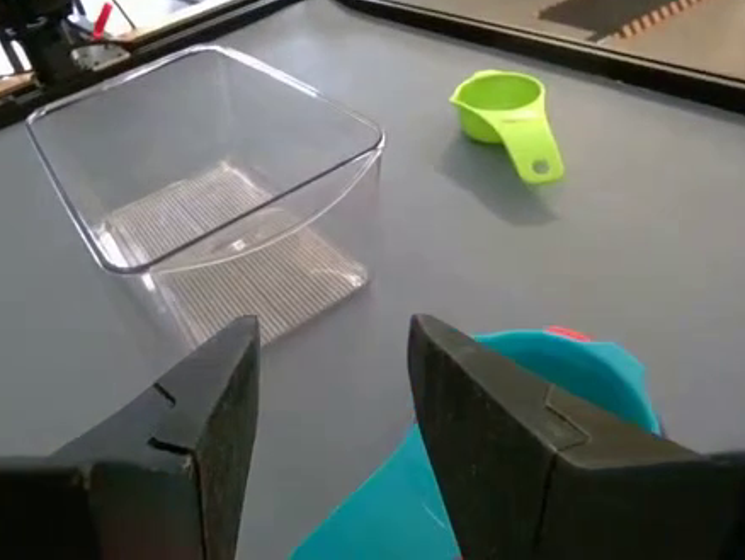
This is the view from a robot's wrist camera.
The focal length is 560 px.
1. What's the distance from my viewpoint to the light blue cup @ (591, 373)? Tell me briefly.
The camera is separated from the light blue cup @ (591, 373) by 0.213 meters.
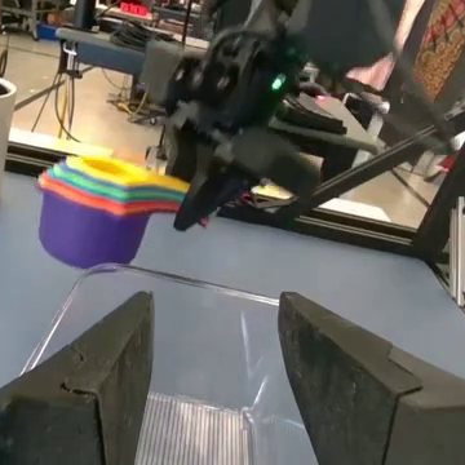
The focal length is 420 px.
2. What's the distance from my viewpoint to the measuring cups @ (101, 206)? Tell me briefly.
The camera is separated from the measuring cups @ (101, 206) by 0.291 meters.
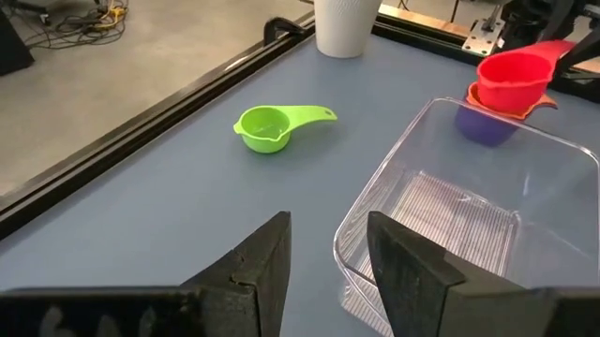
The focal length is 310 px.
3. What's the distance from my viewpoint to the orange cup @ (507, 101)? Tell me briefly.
The camera is separated from the orange cup @ (507, 101) by 0.346 meters.
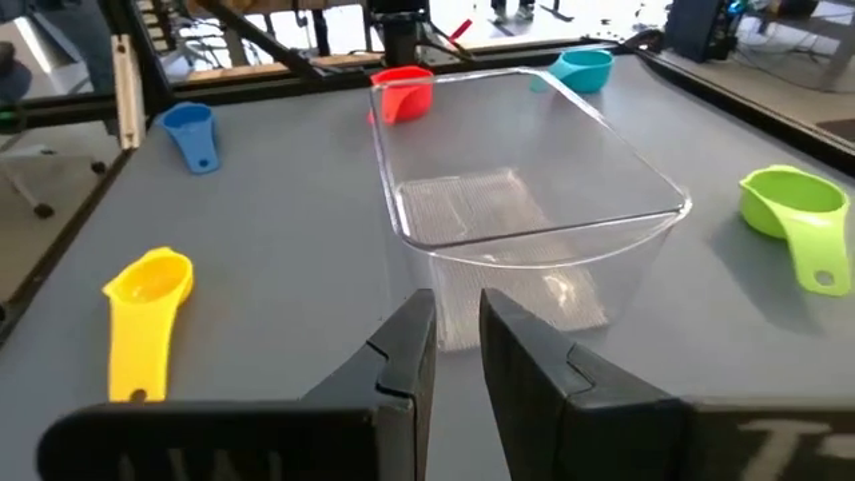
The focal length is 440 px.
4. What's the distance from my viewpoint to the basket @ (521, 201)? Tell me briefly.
The camera is separated from the basket @ (521, 201) by 0.414 meters.
